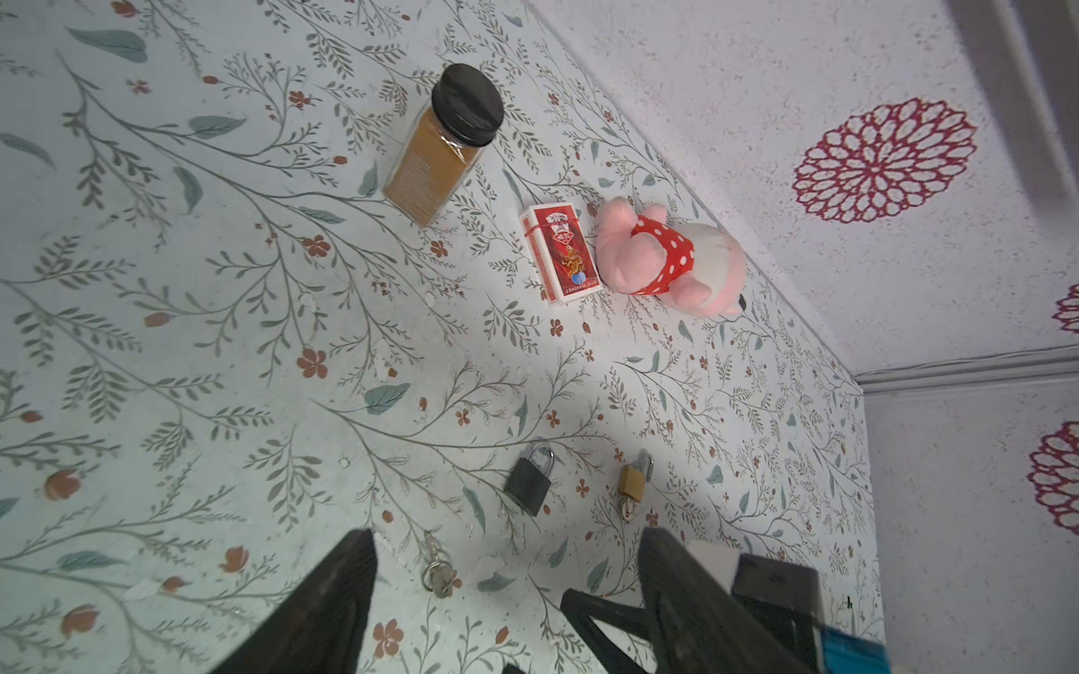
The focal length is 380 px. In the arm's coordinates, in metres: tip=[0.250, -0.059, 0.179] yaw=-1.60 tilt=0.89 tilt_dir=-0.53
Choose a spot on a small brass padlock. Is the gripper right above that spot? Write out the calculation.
Small brass padlock: pixel (635, 476)
Going straight down, the gripper lands at: (358, 493)
Error right in the picture ≈ 0.246 m
Error up in the picture ≈ 0.001 m
Picture right, in the arm's axes = (cos(yaw), sin(yaw)) = (cos(-1.60), sin(-1.60)) = (-0.029, -1.000)
Picture up, in the arm's axes = (-sin(yaw), cos(yaw)) = (1.000, -0.029)
Move = error right · picture right + error up · picture up = 0.246 · (-0.029, -1.000) + 0.001 · (1.000, -0.029) = (-0.006, -0.246) m
Target = tip + move = (0.250, -0.059) + (-0.006, -0.246) = (0.244, -0.305) m
Length of the move = √((-0.006)² + (-0.246)²) = 0.246 m
Lined up (within 0.02 m)? 0.246 ≥ 0.02, so no
